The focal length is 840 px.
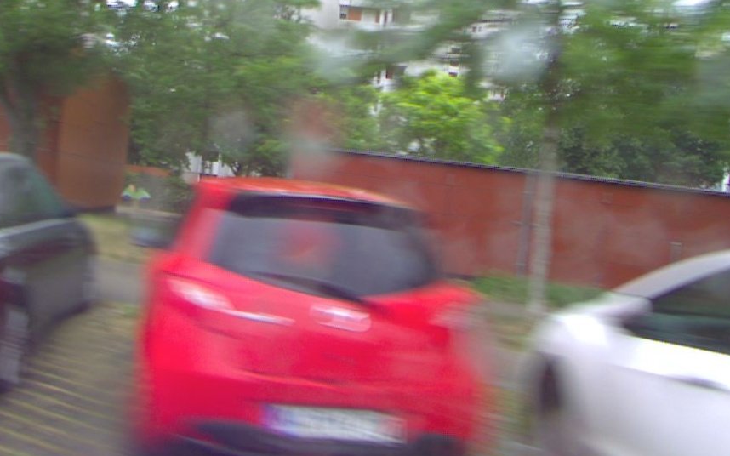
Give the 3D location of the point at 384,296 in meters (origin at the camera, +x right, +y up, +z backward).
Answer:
(0.08, -0.29, -3.72)

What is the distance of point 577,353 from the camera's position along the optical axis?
482cm

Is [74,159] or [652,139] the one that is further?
[74,159]

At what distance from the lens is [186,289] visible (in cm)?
370

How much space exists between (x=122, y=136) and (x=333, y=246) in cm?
1999

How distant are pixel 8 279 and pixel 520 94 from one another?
7931 millimetres

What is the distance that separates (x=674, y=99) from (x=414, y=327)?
6459mm

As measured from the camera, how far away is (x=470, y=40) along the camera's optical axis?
10.2 meters

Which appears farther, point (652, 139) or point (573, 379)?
point (652, 139)

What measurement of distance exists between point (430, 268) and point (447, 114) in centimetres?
2240

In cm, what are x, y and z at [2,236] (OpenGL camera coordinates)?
(-199, -4, -439)

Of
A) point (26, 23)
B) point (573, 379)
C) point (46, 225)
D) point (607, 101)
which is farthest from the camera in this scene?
point (26, 23)

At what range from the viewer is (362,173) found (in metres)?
17.0

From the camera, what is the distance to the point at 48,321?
22.2 feet

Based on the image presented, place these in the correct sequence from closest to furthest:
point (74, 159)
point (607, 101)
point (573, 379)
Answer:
point (573, 379)
point (607, 101)
point (74, 159)

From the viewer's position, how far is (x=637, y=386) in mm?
4233

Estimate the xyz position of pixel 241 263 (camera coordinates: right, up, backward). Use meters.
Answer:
(-0.55, -0.15, -3.67)

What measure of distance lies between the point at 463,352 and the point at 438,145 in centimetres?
2457

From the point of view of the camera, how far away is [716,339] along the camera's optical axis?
4.08 meters

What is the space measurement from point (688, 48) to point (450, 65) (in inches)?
103

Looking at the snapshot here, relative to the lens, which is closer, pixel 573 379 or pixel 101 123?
pixel 573 379

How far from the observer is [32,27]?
11737mm

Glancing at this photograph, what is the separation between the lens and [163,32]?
1393cm
